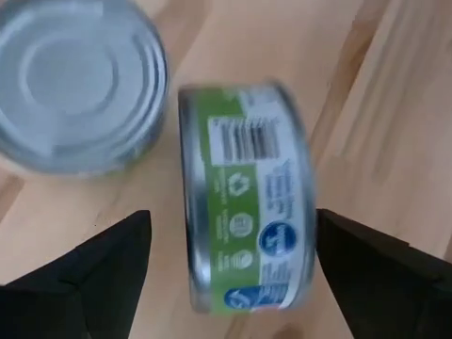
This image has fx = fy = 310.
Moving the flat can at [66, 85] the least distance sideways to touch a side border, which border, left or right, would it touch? left
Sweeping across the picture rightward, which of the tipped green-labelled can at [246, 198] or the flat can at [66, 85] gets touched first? the flat can
